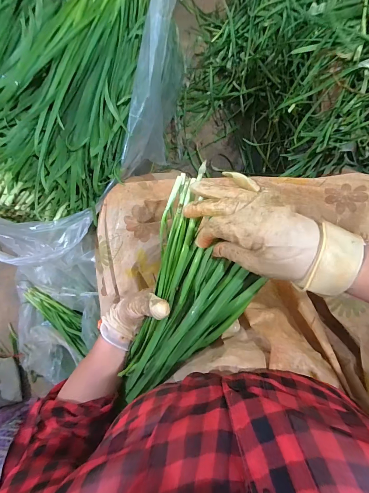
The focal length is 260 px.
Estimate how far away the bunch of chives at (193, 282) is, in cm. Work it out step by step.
Opposite edges: (205, 162), (144, 393)
Physical size ≈ 27.6 cm
Size in the image = √((205 - 144)² + (393 - 162)²) = 239 px
Depth = focal length · physical size / size in the image = 260 · 27.6 / 239 = 30.0 cm
